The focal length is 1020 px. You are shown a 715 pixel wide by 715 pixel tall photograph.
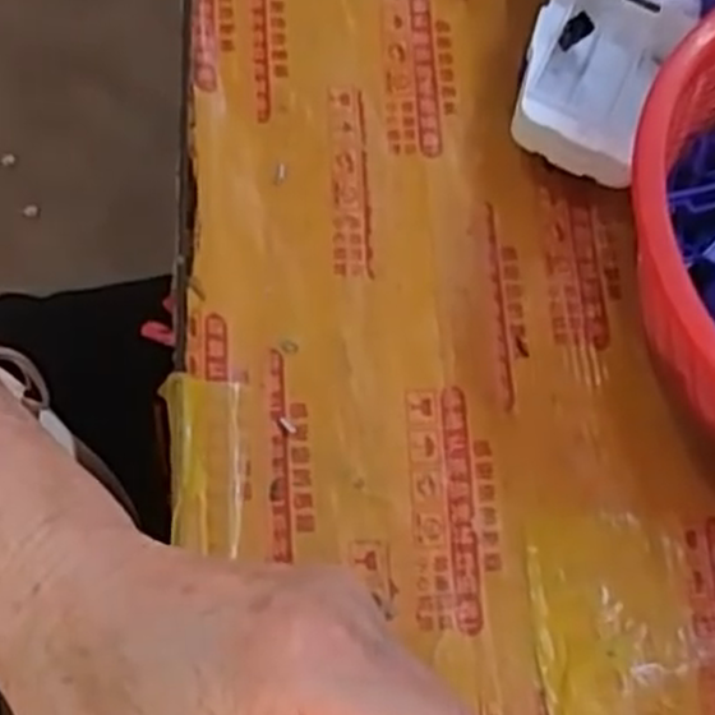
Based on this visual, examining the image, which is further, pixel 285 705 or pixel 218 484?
pixel 218 484

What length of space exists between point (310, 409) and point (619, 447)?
0.105m

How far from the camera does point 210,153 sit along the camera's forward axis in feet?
1.188

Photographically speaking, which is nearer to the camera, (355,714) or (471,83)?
(355,714)

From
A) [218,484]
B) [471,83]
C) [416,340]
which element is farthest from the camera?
[471,83]

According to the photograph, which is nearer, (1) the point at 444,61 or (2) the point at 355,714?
(2) the point at 355,714

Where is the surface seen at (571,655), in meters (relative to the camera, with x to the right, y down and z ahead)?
(0.066, 0.092, 0.313)

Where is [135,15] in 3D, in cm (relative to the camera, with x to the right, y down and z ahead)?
(-27.7, -42.7, 128.0)

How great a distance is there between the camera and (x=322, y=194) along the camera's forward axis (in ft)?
1.198

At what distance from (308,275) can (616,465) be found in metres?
0.123

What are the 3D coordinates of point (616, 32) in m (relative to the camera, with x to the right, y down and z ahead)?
(0.096, -0.121, 0.383)

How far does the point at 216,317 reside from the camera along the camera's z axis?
0.338 metres

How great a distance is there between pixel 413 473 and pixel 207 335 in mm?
81

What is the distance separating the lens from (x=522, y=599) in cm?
31.8

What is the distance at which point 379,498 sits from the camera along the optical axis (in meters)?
0.325

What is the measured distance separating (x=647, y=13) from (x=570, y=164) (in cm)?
6.9

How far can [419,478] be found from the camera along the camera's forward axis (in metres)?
0.329

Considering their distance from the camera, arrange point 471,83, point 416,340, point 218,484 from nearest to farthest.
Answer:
point 218,484 → point 416,340 → point 471,83

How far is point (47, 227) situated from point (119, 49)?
276mm

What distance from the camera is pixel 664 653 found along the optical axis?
1.034ft

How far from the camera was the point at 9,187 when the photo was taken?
113.8 cm

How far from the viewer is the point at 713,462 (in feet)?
1.123

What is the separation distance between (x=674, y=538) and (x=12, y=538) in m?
0.207
